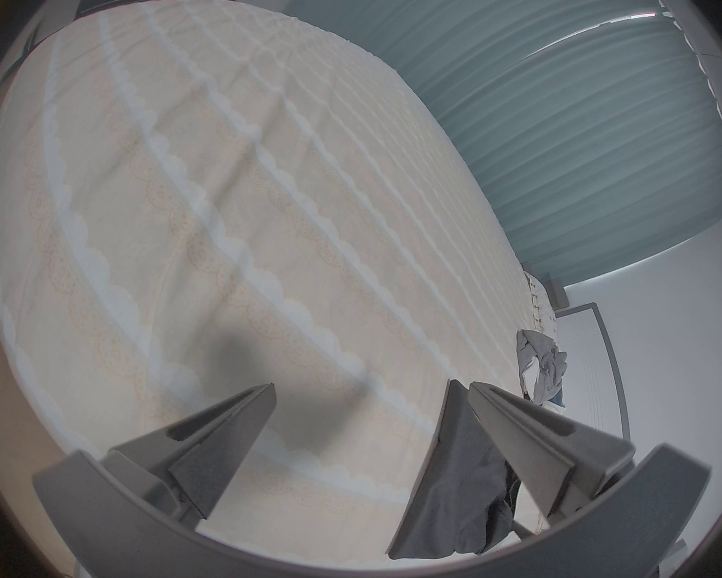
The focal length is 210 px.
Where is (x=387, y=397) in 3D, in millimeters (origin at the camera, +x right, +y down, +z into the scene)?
(22, 94, 171)

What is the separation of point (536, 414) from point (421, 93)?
5.532 feet

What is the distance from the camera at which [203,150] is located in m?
0.119

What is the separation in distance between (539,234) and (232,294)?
6.073ft

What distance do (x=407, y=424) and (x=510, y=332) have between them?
1.670 ft

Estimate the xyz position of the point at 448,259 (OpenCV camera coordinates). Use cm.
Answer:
(14.4, -4.9, 33.1)

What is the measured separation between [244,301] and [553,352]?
83.6 cm

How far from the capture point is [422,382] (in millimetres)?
205

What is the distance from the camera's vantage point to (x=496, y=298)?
19.20 inches

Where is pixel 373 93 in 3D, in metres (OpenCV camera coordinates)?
(0.025, -0.465, 0.387)

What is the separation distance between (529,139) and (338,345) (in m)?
1.637

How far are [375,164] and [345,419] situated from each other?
303mm

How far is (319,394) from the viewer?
0.441 feet

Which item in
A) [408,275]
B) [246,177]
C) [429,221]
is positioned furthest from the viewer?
[429,221]

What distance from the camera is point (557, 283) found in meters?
1.349

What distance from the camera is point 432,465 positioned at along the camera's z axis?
171 mm

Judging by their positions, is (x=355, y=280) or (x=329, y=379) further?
(x=355, y=280)

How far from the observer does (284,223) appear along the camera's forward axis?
15.6cm

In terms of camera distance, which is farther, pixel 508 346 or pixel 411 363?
pixel 508 346

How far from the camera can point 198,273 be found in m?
0.105

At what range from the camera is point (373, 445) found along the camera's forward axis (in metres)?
0.146

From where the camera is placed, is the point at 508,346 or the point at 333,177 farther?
the point at 508,346

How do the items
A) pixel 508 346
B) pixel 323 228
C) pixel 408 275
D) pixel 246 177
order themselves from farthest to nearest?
pixel 508 346 → pixel 408 275 → pixel 323 228 → pixel 246 177
